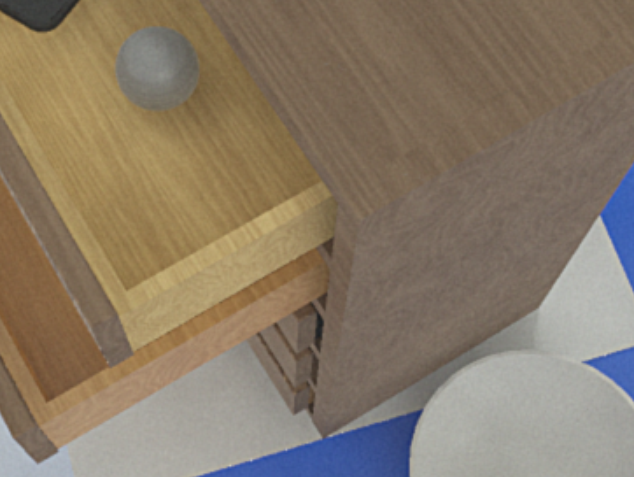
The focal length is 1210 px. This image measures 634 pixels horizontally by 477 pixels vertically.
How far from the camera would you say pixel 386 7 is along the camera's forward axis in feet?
1.680

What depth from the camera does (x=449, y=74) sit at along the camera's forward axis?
0.501 metres

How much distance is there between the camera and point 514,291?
79.3 centimetres

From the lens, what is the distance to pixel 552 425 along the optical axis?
870 mm

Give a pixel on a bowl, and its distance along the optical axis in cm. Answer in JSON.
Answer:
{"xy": [538, 476], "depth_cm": 85.7}

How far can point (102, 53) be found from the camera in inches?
23.15

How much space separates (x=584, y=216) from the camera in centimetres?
71.4

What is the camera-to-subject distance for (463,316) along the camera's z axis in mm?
767

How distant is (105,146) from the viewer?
1.870 ft
